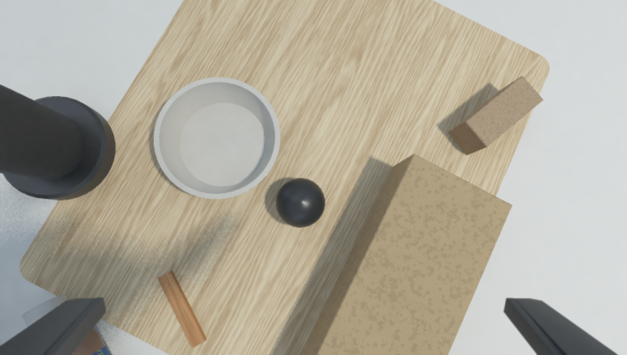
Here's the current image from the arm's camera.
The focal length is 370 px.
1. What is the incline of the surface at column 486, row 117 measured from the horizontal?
0 deg
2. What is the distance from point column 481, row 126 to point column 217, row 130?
235 millimetres
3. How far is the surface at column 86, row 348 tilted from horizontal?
59 deg
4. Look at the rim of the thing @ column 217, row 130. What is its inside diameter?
97 millimetres
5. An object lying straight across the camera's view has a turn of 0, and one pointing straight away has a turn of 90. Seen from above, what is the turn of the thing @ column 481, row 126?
38 deg
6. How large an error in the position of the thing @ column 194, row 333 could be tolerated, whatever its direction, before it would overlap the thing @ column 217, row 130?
71 millimetres
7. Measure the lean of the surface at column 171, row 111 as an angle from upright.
13 deg
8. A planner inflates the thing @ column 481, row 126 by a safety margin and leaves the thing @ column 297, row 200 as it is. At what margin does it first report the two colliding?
137 millimetres
